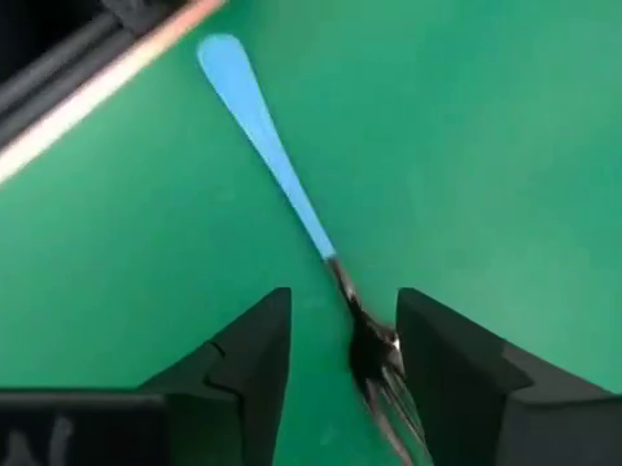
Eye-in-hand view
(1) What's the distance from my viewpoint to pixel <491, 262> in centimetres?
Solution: 14.6
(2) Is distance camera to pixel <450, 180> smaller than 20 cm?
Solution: Yep
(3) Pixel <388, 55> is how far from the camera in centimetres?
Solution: 17.2
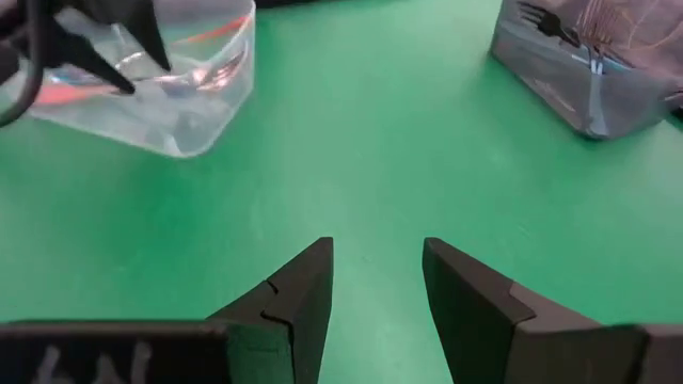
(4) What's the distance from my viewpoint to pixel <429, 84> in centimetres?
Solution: 38.8
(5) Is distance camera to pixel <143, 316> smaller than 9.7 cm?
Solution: Nope
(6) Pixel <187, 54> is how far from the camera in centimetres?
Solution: 38.0
